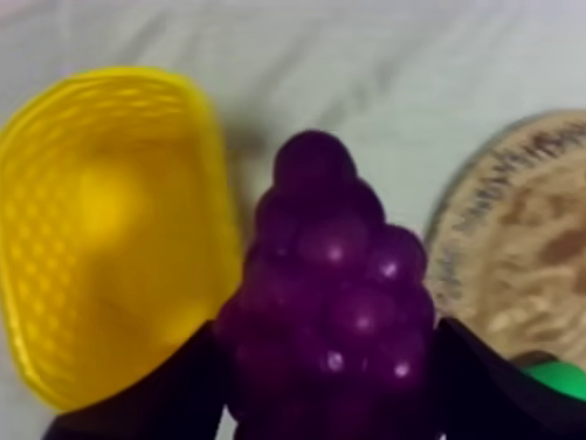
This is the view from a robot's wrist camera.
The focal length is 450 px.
**Distance of the surface at <498, 316> from the lens?**
~35.0 cm

**Do you see a yellow basket anywhere? (Y/N)**
Y

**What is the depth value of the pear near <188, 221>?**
can't see any pear

**Compute the norm of the vector from the surface at <490, 155> to the surface at <201, 192>.**
~24.2 cm

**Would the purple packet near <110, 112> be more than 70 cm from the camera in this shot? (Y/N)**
can't see any purple packet

